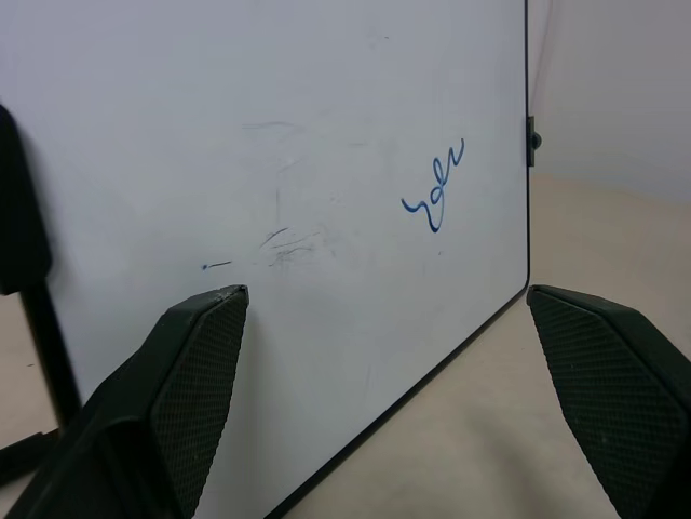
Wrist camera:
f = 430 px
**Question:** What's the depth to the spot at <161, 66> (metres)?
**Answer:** 0.09 m.

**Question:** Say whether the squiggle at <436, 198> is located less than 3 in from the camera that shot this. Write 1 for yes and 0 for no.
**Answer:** 0

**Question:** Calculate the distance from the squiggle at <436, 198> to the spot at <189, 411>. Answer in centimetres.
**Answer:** 13 cm.

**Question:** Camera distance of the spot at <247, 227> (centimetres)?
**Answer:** 11 cm.

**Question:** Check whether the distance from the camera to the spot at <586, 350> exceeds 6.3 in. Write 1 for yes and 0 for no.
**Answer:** 0

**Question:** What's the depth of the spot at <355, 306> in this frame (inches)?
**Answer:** 6 in.

